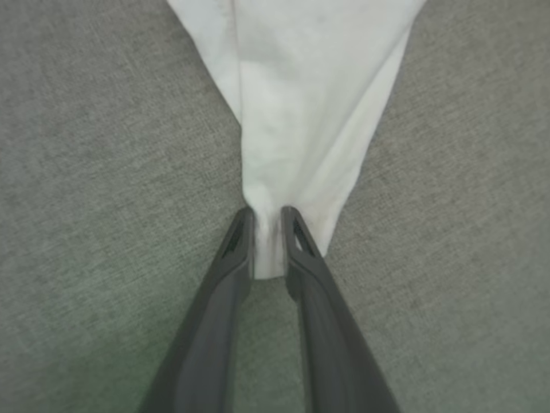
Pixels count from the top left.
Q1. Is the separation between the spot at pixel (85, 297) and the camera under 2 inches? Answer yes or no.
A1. no

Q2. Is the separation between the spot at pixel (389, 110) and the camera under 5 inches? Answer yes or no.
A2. yes

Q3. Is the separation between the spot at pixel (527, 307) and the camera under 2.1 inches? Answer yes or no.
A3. no

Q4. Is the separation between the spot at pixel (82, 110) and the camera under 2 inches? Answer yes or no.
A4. no

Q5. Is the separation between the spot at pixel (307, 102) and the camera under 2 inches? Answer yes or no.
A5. no

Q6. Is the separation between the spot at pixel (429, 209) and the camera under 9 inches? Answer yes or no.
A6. yes

